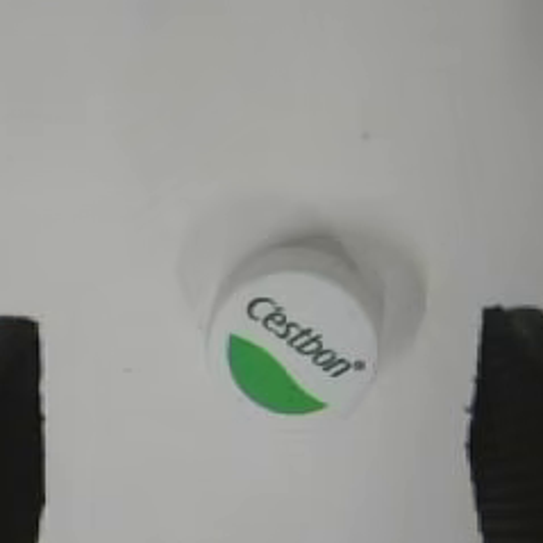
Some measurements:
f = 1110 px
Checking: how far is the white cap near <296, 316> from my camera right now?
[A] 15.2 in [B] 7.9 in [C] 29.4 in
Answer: [B] 7.9 in
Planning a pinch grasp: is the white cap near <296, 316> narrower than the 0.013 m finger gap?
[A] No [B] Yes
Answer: [A] No
